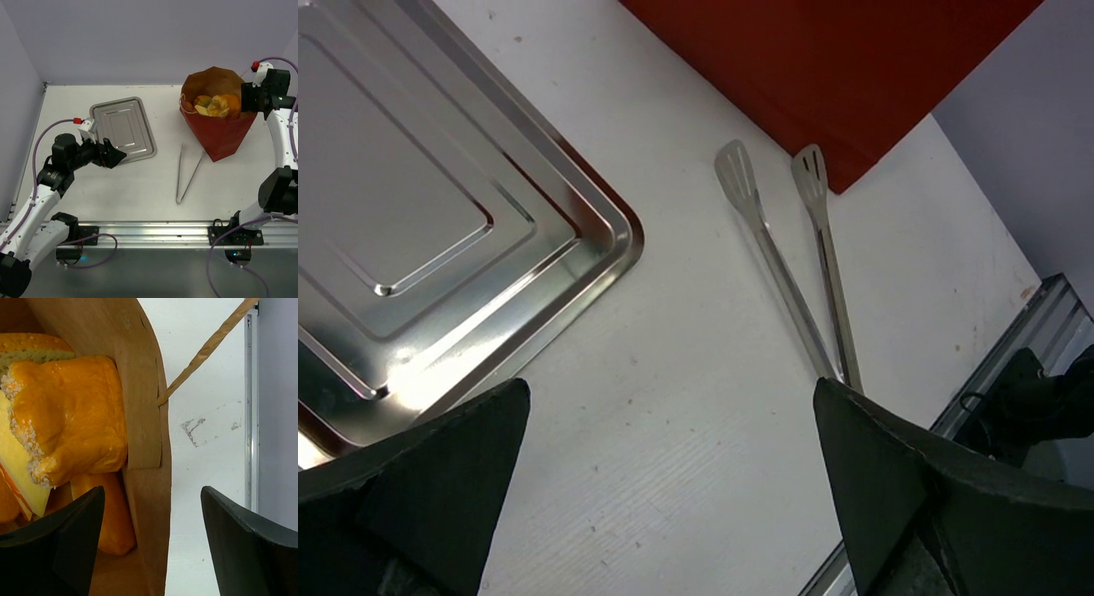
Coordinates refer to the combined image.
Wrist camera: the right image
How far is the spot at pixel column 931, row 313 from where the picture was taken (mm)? about 543 mm
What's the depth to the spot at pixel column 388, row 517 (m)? about 0.077 m
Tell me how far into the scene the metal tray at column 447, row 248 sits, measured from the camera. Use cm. about 31.8 cm
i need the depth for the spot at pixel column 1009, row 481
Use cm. about 7.9 cm
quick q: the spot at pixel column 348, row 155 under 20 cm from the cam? nope
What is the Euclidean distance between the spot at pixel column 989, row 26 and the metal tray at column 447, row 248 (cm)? about 40.6 cm
